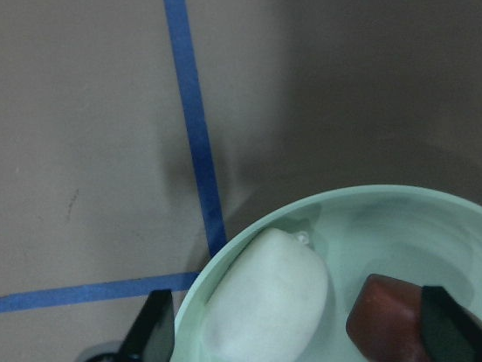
Q1. Report the horizontal and vertical correction that brings the gripper in line with the green plate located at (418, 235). Reply in plain English.
A1. 65 millimeters to the right and 12 millimeters up to line up with the green plate.

Q2. The green plate: how far in front of the fingers, along the direction the hand points? Tell me briefly.
A2. Something like 45 millimeters.

